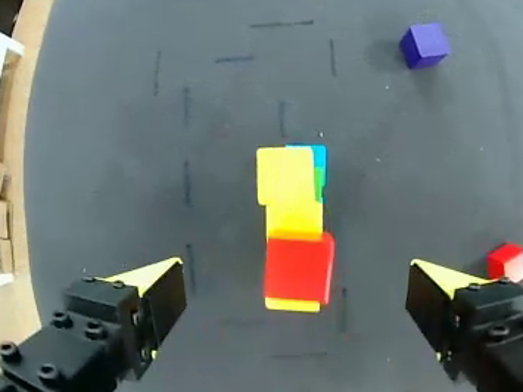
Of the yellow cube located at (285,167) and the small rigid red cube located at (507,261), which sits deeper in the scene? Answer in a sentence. Of the two, the yellow cube located at (285,167) and the small rigid red cube located at (507,261), the farther is the small rigid red cube.
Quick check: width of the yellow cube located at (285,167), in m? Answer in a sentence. For the yellow cube located at (285,167), the width is 0.030 m.
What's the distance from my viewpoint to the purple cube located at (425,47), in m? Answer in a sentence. Seen from the camera, the purple cube located at (425,47) lies at a depth of 0.234 m.
